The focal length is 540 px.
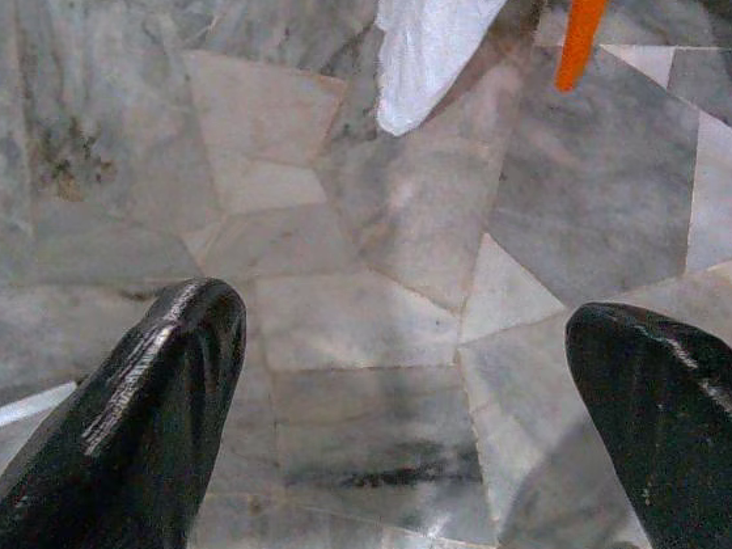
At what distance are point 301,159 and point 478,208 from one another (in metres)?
0.316

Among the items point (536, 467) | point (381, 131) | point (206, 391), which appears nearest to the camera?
point (206, 391)

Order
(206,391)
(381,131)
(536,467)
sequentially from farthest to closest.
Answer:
(381,131)
(536,467)
(206,391)

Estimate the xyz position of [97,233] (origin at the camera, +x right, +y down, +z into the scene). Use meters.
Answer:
(-0.455, -0.068, 0.911)

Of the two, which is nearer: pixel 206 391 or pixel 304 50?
pixel 206 391

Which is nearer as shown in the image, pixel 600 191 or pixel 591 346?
pixel 591 346

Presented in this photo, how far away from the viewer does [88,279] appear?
883 mm

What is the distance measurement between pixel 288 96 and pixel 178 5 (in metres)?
0.351

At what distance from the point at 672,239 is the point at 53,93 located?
1.145 m

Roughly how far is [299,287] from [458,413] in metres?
0.310

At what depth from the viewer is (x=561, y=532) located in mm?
681

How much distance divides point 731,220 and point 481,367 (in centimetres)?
49.7

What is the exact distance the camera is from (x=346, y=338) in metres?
0.806

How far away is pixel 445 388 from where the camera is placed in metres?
0.765

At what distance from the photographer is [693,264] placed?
32.98 inches

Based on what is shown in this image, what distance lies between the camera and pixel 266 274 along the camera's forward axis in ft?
2.809

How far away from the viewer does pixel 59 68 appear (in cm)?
105.4

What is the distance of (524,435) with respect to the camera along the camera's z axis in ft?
2.404

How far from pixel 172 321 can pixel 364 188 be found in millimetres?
840

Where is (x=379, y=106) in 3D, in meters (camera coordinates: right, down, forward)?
(0.024, -0.301, 0.964)

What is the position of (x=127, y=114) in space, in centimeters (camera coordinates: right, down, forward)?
(-44.1, -29.6, 99.9)

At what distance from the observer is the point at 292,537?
69.9 cm

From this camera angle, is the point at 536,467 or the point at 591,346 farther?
the point at 536,467
